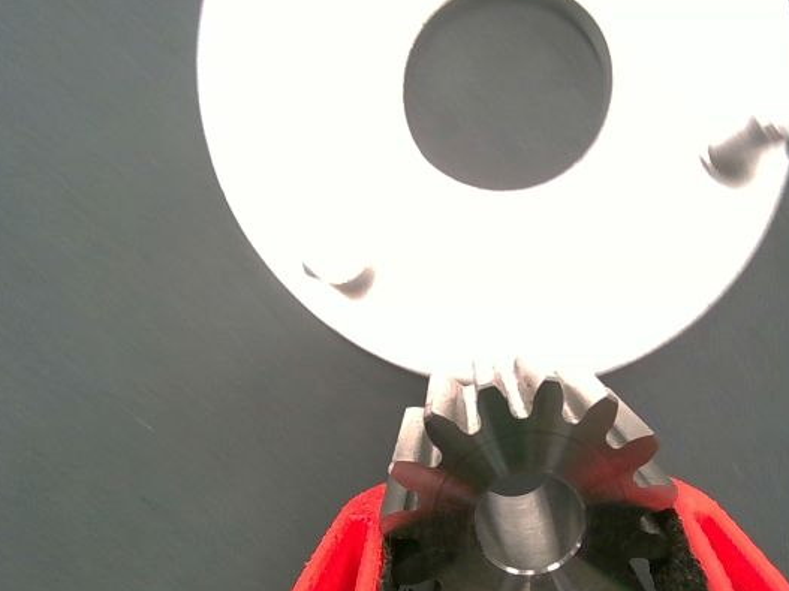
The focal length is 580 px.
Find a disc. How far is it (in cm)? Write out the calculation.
Position in the image: (348, 190)
Edges: (220, 184), (785, 184)
Size in the image = 785 − 220 = 565 px
True size ≈ 13.4 cm
Depth = focal length × true size / size in the image = 580 × 13.4 / 565 = 13.8 cm
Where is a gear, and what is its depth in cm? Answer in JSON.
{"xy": [524, 512], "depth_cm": 9.0}
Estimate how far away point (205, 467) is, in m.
0.141
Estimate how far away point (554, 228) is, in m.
0.137
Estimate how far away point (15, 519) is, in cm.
13.8
